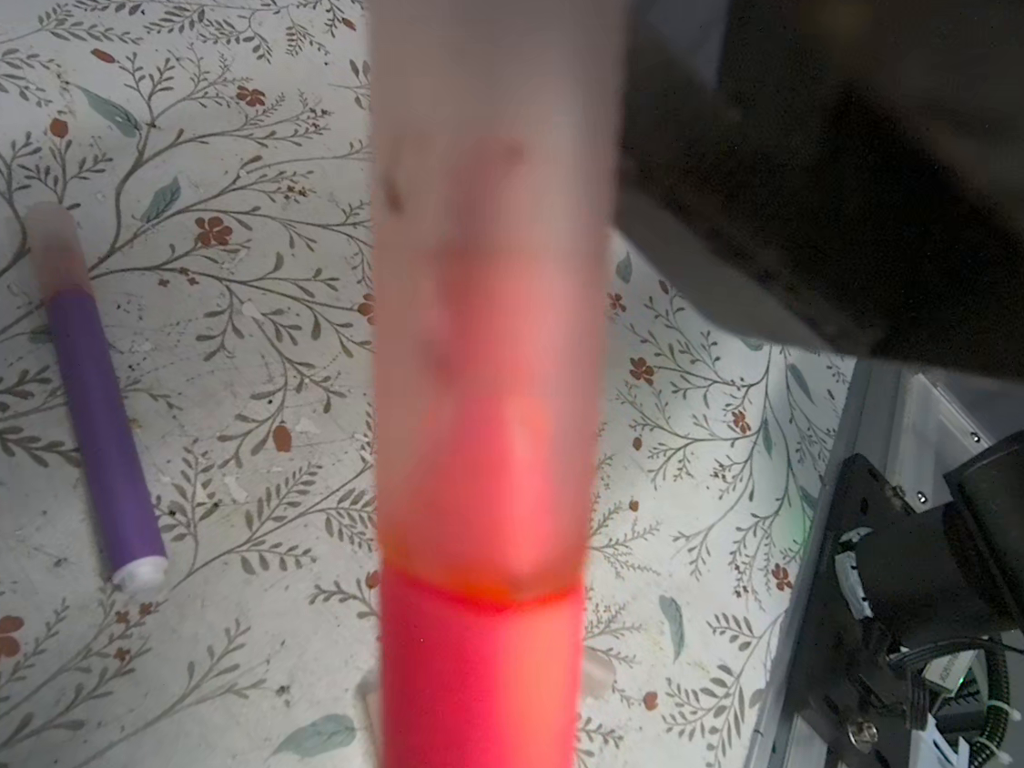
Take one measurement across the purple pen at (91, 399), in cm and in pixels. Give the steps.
True size ≈ 13.6 cm
Edges: (39, 203), (143, 590)
Size in the image = √((143 - 39)² + (590 - 203)²) = 401 px
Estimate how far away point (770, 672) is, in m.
0.300
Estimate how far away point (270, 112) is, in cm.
30.8
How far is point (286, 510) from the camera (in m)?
0.221
